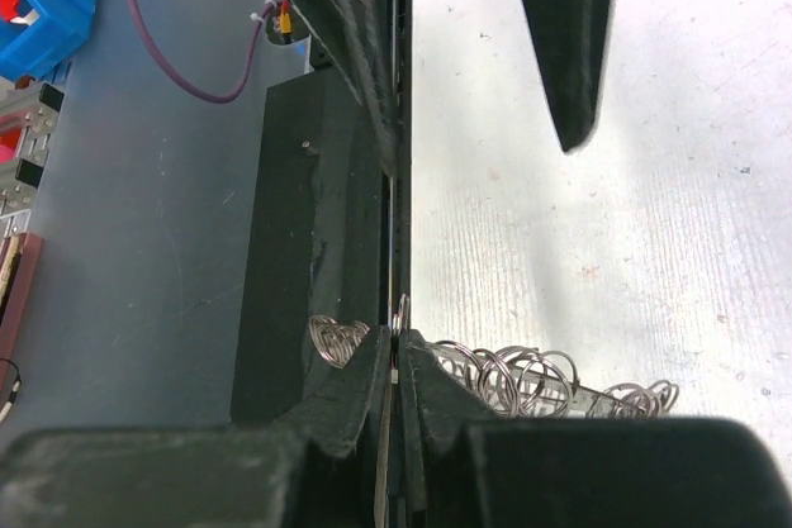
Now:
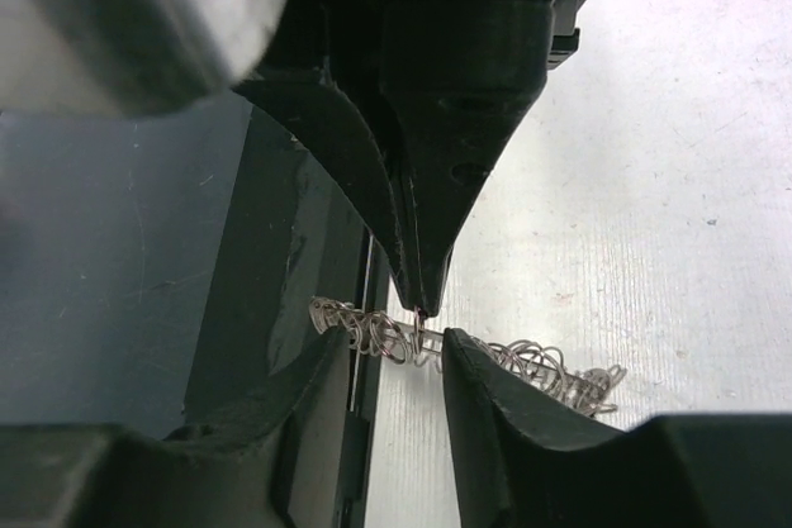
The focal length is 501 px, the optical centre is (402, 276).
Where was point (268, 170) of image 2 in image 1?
[284, 179]
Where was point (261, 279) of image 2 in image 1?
[288, 288]
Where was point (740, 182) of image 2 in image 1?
[775, 122]
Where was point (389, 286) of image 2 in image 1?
[411, 281]
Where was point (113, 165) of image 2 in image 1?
[145, 195]
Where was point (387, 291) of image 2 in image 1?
[409, 287]
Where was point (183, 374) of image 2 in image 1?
[226, 388]
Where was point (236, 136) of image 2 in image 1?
[251, 150]
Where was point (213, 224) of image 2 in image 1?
[239, 240]
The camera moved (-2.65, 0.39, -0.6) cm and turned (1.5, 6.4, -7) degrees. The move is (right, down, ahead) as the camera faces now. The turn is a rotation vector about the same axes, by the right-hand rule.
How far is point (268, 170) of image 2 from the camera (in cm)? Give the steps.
In image 1: (284, 179)
Lens distortion: small
Without the rotation = (284, 179) rotated by (-1.5, -6.4, 7) degrees = (236, 172)
Parallax in x = 236 − 268 = -32 px
Pixels from centre = 236 − 402 = -166 px
Depth = (focal length × move right − pixels from centre × move ahead) ÷ parallax = (501 × (-2.65) − (-166) × (-0.6)) ÷ (-32) = (-1327.65 − 99.6) ÷ (-32) = -1427.25 ÷ (-32) = 44.6 cm
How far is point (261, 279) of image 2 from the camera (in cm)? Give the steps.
In image 1: (288, 288)
Lens distortion: small
Without the rotation = (288, 288) rotated by (-1.5, -6.4, 7) degrees = (226, 284)
Parallax in x = 226 − 261 = -35 px
Pixels from centre = 226 − 402 = -176 px
Depth = (focal length × move right − pixels from centre × move ahead) ÷ parallax = (501 × (-2.65) − (-176) × (-0.6)) ÷ (-35) = (-1327.65 − 105.6) ÷ (-35) = -1433.25 ÷ (-35) = 41.0 cm
